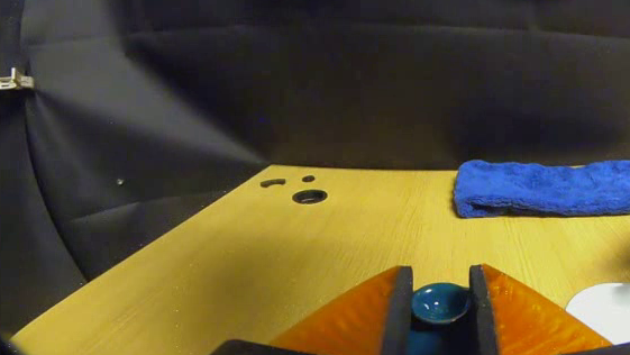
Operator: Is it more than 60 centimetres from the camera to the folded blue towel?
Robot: No
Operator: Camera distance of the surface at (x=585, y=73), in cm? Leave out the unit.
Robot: 40.8
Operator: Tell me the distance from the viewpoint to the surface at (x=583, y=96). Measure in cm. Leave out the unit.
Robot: 42.9
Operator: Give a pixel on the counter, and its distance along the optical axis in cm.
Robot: (x=343, y=244), 43.8 centimetres
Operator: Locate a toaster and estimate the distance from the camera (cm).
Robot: No toaster visible
